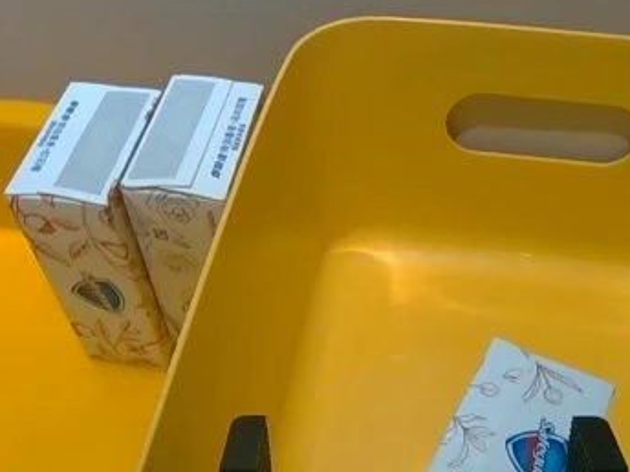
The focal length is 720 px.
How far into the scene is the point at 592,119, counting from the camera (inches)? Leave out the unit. 11.5
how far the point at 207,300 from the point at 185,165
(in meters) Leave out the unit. 0.065
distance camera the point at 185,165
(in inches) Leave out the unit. 9.6
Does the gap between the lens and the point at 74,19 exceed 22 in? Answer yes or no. No
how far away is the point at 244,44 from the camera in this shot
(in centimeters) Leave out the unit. 30.6
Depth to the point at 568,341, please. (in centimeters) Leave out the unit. 31.3
